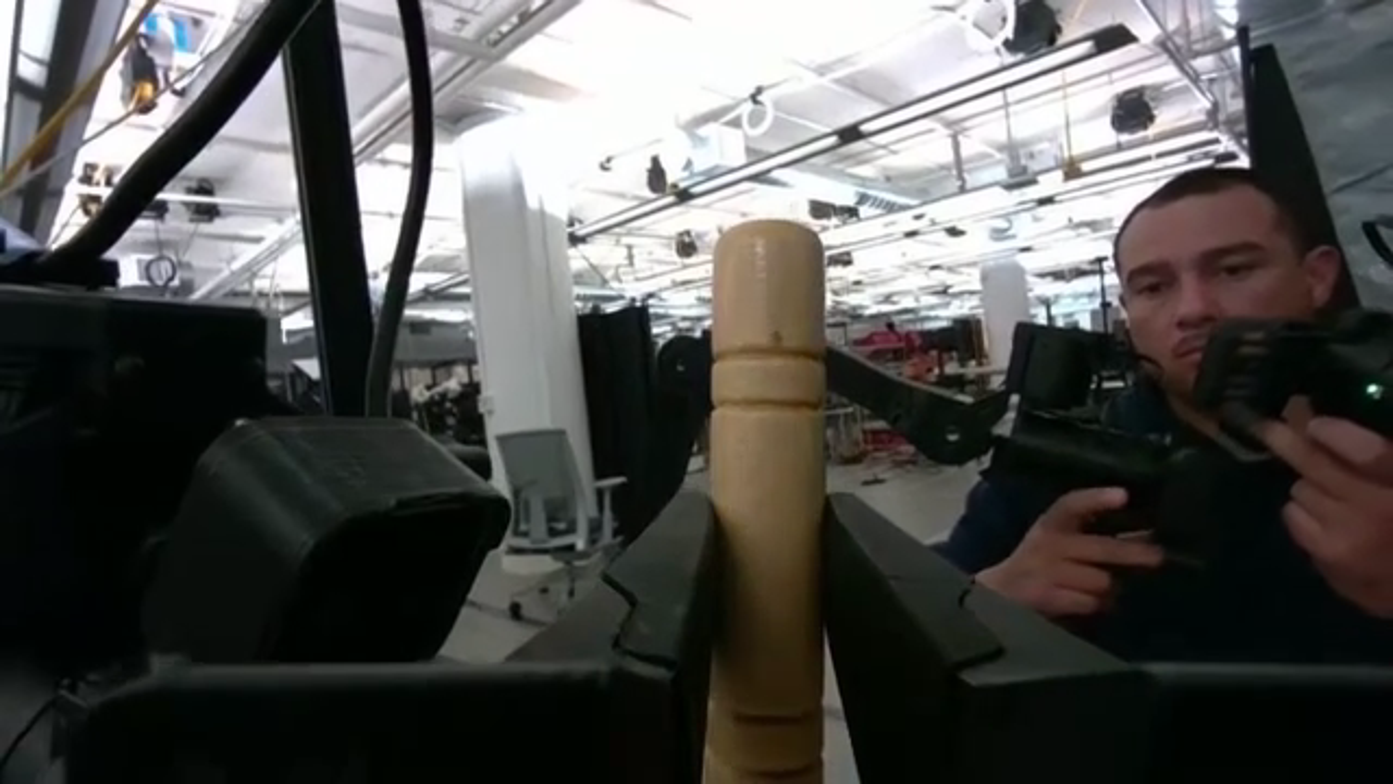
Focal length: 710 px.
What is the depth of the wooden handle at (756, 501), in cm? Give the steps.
Physical size ~ 1.5 cm
Endpoints: (714, 501), (822, 503)
Size in pixels = sqrt((822 - 714)**2 + (503 - 501)**2) = 108 px
Distance = focal length * physical size / size in pixels = 710 * 1.5 / 108 = 9.9 cm
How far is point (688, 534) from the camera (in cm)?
8.8
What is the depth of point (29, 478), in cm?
13.1
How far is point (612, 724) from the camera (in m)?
0.036
